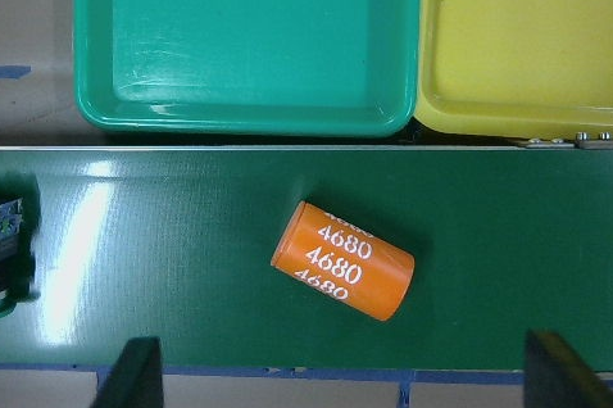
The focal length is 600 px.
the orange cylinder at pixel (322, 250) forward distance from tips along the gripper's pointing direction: 8.4in
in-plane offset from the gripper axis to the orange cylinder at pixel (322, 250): right 0.2in and down 1.6in
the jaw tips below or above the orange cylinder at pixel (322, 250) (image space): below
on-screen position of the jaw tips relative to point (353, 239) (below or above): below
